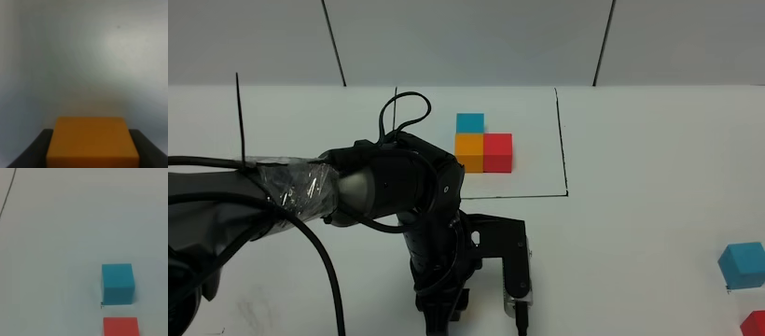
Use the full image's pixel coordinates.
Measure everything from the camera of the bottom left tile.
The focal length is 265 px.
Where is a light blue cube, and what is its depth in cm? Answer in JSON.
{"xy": [118, 283], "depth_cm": 32.7}
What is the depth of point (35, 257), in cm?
40.7
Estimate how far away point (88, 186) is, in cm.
54.6
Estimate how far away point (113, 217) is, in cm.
47.9
